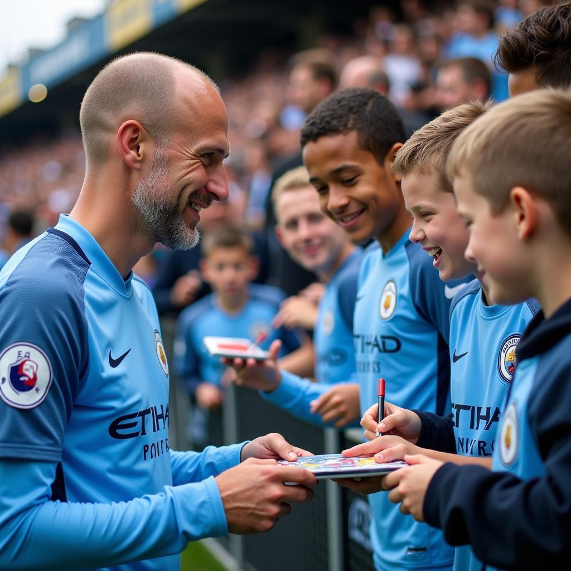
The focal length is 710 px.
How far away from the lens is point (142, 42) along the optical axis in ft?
61.8

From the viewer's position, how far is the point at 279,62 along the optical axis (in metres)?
19.0

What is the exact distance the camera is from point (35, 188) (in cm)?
2409

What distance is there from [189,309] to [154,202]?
3.90 m

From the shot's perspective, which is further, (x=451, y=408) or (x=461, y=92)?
(x=461, y=92)

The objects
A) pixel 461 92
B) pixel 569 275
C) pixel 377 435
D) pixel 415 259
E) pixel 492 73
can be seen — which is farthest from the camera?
pixel 492 73

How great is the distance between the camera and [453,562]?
7.63 feet

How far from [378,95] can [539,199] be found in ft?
5.42

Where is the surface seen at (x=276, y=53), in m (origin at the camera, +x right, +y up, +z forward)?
(-0.24, 6.36, 19.42)

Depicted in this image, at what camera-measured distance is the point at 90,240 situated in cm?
210

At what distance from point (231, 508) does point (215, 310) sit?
12.8 feet

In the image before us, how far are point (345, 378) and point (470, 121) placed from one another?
5.79 feet

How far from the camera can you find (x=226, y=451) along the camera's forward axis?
95.9 inches

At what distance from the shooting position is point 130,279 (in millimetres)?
2297

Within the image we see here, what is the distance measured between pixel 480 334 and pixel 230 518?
88cm

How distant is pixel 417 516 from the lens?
5.23 ft

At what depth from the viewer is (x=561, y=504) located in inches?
52.6

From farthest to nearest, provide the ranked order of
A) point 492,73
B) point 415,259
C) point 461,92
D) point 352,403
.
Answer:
point 492,73
point 461,92
point 352,403
point 415,259

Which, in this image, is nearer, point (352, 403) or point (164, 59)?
point (164, 59)

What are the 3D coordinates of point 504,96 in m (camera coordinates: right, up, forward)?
(1.98, 1.71, 6.39)

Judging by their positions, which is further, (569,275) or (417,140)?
(417,140)

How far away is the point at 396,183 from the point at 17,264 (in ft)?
5.05

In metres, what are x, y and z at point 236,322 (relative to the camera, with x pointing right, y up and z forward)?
(-0.39, -0.29, 5.59)
